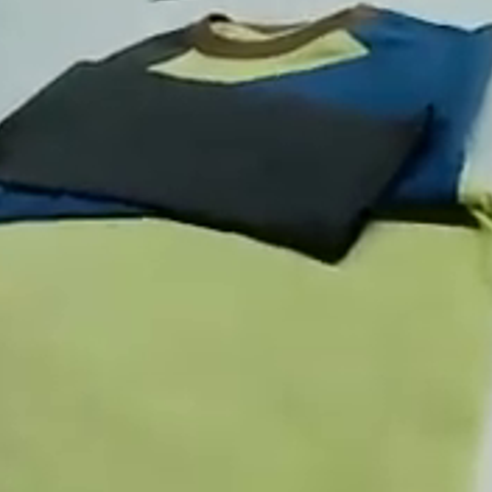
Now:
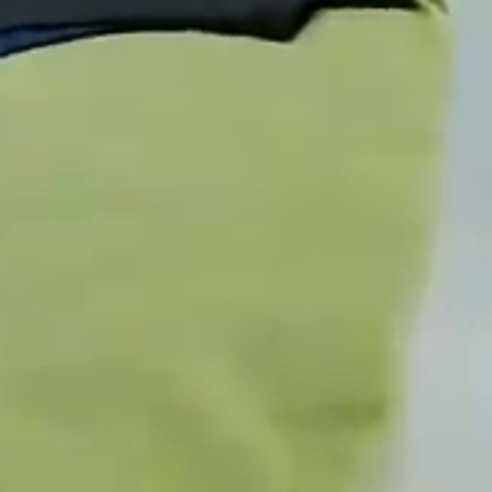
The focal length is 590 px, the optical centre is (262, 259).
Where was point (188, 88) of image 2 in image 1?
[229, 313]
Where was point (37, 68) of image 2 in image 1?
[79, 249]
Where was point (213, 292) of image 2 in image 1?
out of view
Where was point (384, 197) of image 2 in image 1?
[417, 487]
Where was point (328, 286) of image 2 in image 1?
out of view
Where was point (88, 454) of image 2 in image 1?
out of view
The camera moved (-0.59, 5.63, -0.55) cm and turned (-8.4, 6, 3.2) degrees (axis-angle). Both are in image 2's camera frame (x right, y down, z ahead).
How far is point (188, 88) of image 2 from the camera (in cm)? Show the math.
Same point in image 1: (229, 313)
Lens distortion: too large to triangulate
Depth by eye: about 22.1 cm
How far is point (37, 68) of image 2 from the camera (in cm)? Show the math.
Same point in image 1: (79, 249)
Lens distortion: too large to triangulate
Depth by eye: about 26.5 cm
